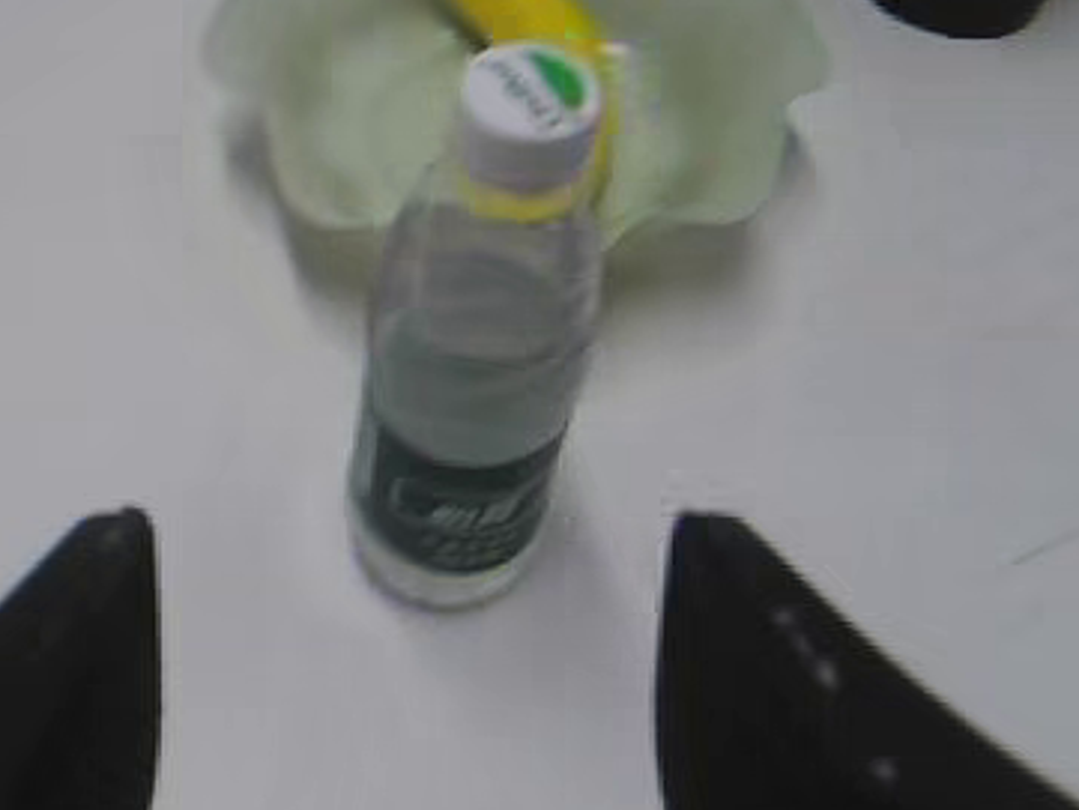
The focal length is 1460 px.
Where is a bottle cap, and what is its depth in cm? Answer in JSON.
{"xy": [530, 97], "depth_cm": 30.7}
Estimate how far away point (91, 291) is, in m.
0.49
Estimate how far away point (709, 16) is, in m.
0.54
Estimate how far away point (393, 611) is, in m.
0.41
